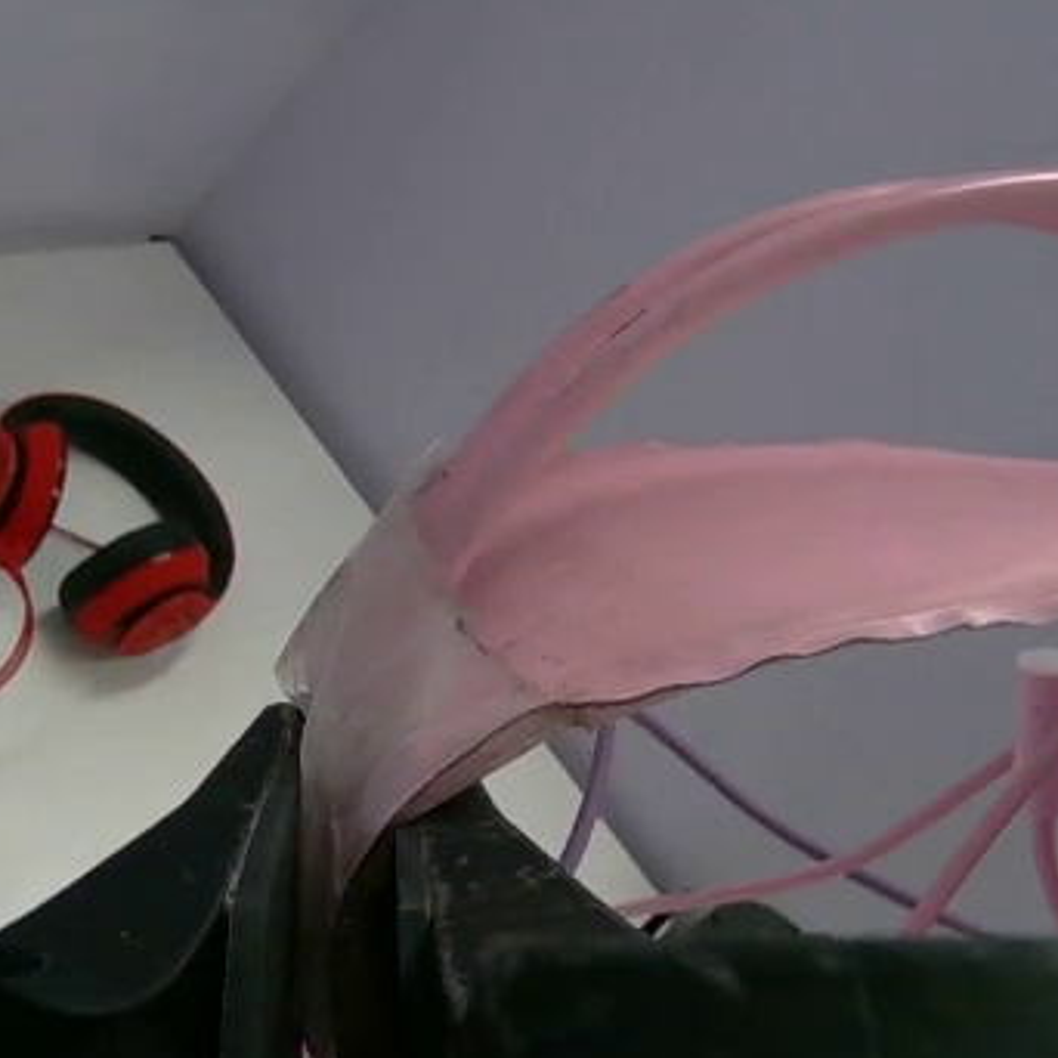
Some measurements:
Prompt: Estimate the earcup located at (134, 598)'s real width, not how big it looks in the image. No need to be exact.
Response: 83 millimetres

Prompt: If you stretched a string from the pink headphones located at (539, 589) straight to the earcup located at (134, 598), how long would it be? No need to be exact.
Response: 577 millimetres

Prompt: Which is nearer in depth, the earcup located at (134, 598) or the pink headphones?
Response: the pink headphones

